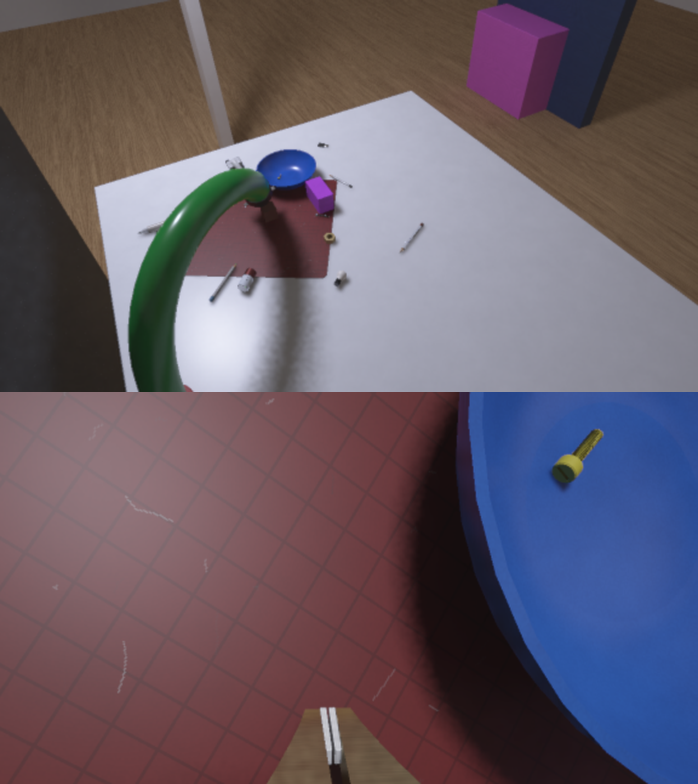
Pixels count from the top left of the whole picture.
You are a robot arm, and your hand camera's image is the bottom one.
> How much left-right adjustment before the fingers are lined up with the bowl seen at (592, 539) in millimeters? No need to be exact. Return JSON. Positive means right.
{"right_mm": 89}
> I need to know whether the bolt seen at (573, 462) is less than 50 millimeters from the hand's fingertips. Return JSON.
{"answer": false}
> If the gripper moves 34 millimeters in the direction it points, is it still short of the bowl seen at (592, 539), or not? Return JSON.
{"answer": true}
